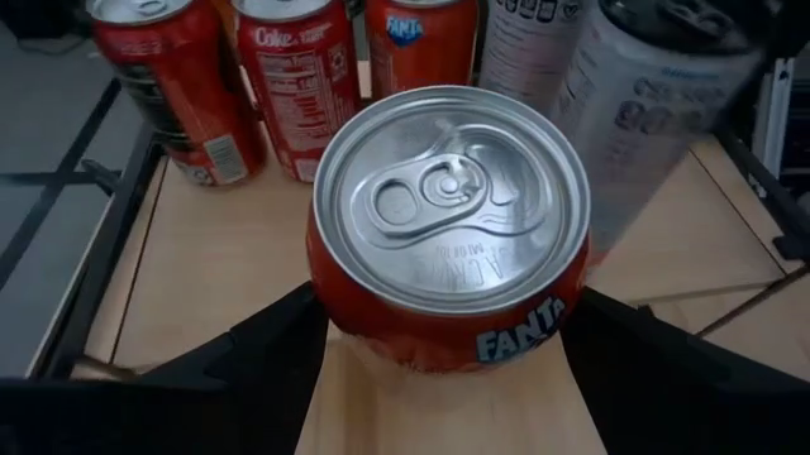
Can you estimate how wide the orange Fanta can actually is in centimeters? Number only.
5.6
